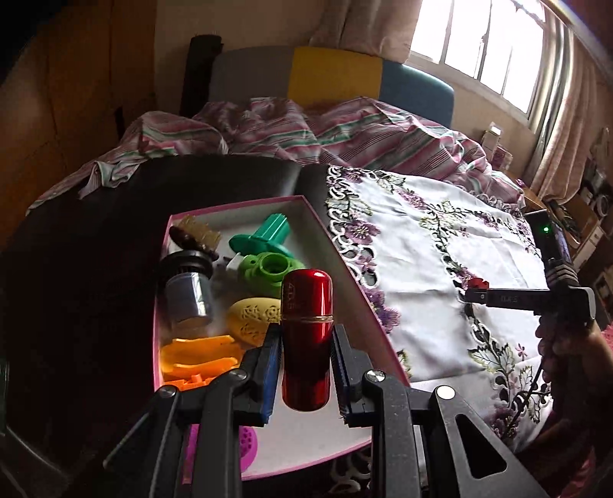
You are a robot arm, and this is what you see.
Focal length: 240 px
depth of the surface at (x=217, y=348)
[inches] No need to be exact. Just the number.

7

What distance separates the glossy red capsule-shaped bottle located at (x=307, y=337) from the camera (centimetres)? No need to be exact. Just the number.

11

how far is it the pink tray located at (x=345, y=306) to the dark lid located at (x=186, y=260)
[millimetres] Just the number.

160

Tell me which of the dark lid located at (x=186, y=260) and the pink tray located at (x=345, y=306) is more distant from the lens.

pink tray

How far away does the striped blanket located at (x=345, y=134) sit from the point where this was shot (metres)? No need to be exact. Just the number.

0.65

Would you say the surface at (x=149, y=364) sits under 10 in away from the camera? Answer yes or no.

Yes.

